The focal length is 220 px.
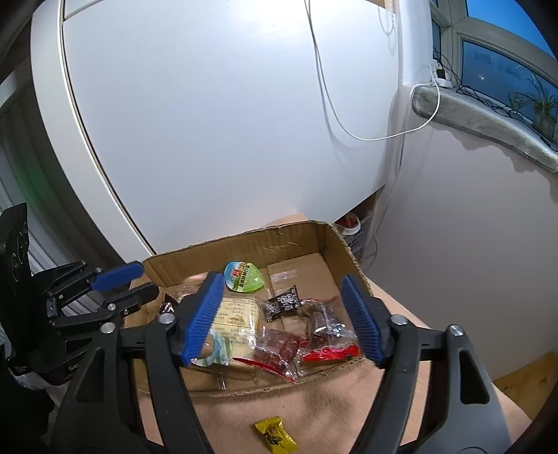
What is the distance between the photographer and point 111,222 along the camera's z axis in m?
0.196

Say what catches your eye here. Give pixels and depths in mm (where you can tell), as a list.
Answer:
- tabletop (331, 412)
- green foil lid (243, 276): 259 mm

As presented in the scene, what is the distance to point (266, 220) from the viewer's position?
1.231 feet

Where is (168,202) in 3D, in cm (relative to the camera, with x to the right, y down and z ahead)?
(-14.2, -2.3, 24.4)

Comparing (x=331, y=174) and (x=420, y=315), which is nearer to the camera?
(x=331, y=174)

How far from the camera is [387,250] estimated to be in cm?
74.5

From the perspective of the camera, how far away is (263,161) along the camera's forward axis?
1.003 ft

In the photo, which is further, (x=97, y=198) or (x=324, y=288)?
(x=324, y=288)

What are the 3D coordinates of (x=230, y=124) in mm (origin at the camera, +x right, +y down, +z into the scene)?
(-62, -120, 245)

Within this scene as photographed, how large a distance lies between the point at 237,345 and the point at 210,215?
0.602ft

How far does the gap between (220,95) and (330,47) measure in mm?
203

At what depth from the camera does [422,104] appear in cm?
37.8

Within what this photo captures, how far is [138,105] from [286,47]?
20.2 centimetres

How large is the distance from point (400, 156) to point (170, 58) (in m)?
0.583

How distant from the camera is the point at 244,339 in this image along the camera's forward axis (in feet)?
0.602

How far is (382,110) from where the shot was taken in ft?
1.381

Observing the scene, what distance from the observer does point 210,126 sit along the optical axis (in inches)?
9.04

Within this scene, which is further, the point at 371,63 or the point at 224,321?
the point at 371,63
